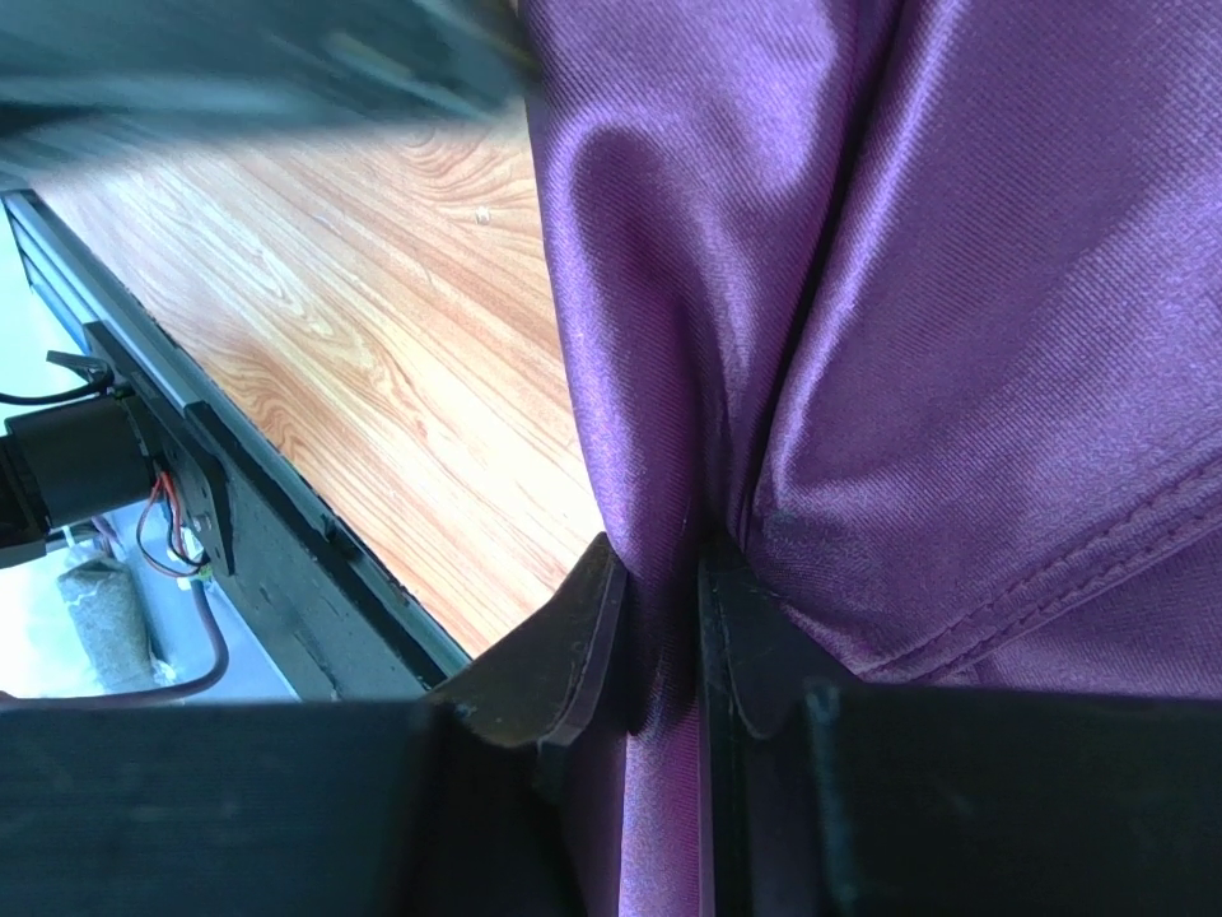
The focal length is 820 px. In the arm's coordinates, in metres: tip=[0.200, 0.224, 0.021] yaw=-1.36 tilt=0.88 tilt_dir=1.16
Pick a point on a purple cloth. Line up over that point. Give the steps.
Purple cloth: at (1020, 265)
Where the gripper would land: (663, 547)
Gap right in the picture ≈ 0.054 m
Gap up in the picture ≈ 0.057 m
Picture right, in the arm's axes = (cos(yaw), sin(yaw)) = (cos(-1.36), sin(-1.36)) = (0.209, -0.978)
Picture up, in the arm's axes = (-sin(yaw), cos(yaw)) = (0.978, 0.209)
Move = gap right * picture right + gap up * picture up = 0.054 * (0.209, -0.978) + 0.057 * (0.978, 0.209) = (0.067, -0.041) m
Target = tip + move = (0.200, 0.224) + (0.067, -0.041) = (0.267, 0.183) m
Distance to move = sqrt(0.067^2 + (-0.041)^2) = 0.079 m
Lined up before the move (within 0.02 m)? 0.079 >= 0.02, so no
